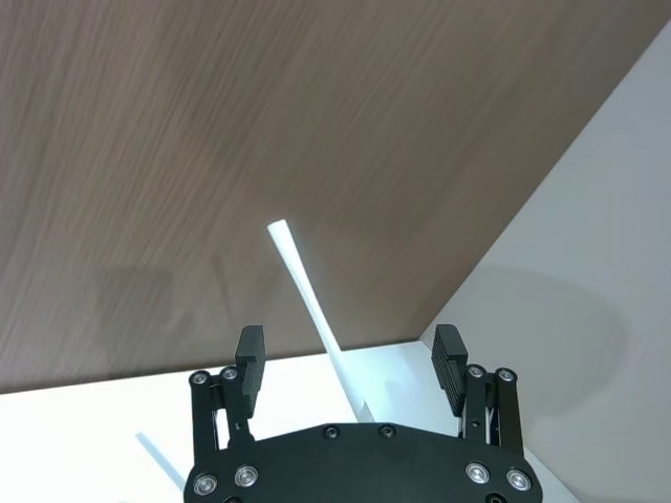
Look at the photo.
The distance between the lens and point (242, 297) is thirty-nine centimetres.
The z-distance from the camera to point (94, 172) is twenty-four centimetres.
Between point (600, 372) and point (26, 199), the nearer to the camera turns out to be point (26, 199).
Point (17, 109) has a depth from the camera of twenty centimetres.
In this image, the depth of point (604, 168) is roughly fifty-nine centimetres.
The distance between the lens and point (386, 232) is forty-seven centimetres.
